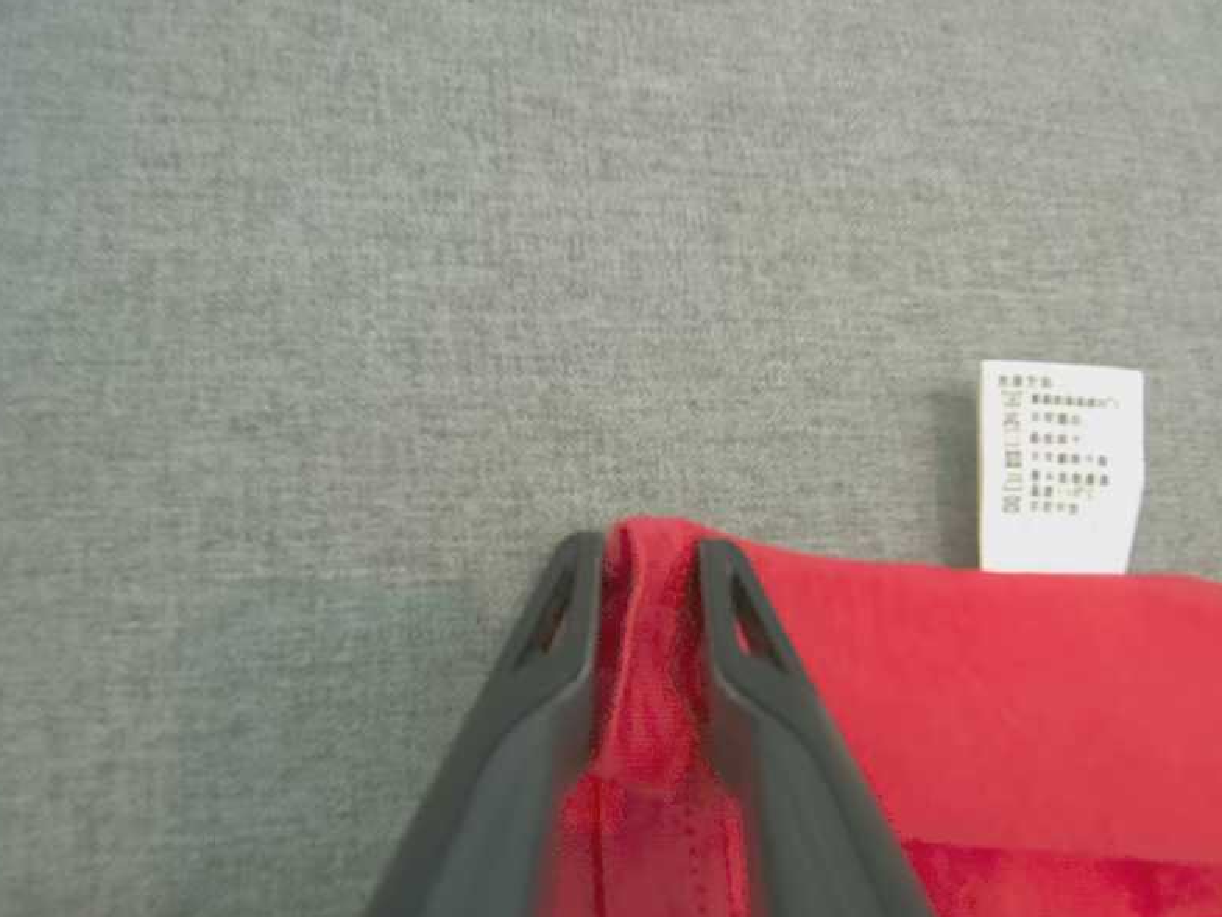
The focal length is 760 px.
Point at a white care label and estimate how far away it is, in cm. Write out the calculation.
Position in the image: (1059, 410)
Edge pixels: (1061, 365), (1061, 571)
Span in pixels = 571 − 365 = 206 px
True span ≈ 3.1 cm
Depth = focal length × true span / span in pixels = 760 × 3.1 / 206 = 11.4 cm
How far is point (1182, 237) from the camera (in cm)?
13.5
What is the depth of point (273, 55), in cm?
10.8
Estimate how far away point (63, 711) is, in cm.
8.8
